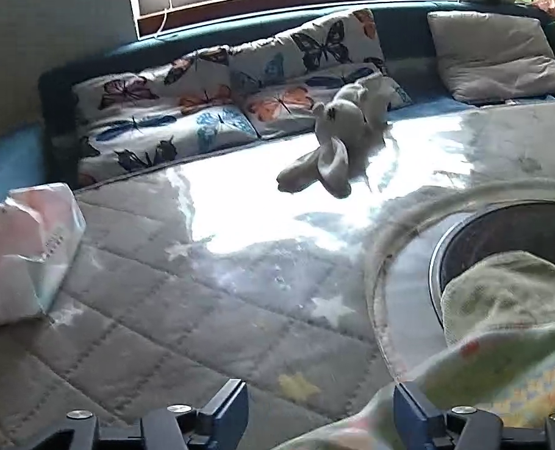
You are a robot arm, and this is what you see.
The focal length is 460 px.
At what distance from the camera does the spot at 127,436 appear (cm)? 8.6 centimeters
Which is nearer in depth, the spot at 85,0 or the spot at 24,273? The spot at 24,273
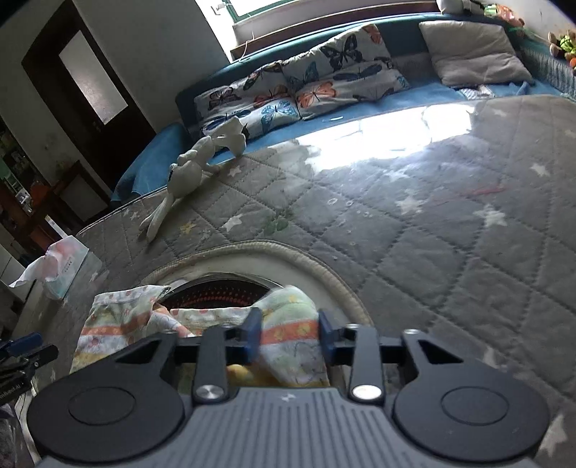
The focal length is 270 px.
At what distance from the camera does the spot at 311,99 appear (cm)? 114.0 centimeters
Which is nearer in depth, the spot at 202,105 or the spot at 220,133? The spot at 220,133
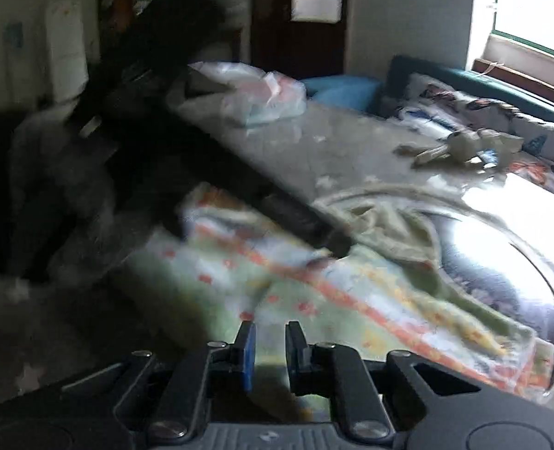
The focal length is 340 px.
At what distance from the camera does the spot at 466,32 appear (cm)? 137.6 centimeters
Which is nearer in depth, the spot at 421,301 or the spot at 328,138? The spot at 421,301
